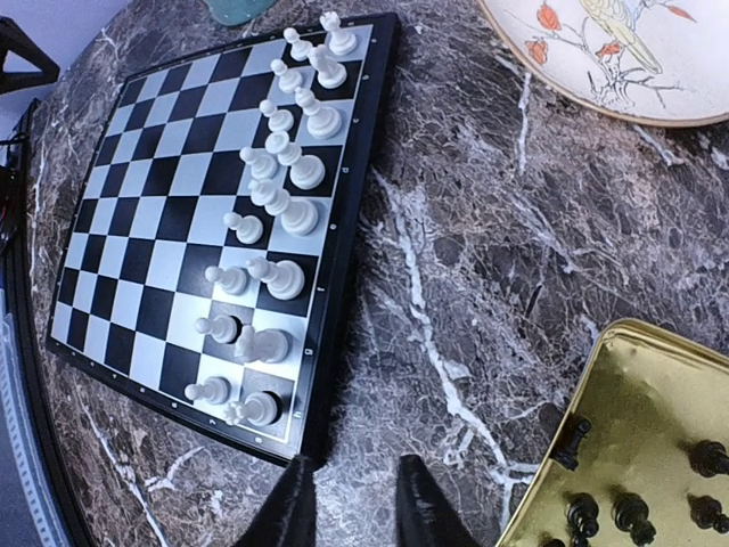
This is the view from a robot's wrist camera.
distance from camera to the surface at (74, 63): 44.2 cm
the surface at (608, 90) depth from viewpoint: 16.3 cm
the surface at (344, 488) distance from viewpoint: 18.2 cm
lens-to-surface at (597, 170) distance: 17.1 cm
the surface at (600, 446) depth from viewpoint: 14.4 cm
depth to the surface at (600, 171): 17.1 cm
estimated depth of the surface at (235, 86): 25.0 cm
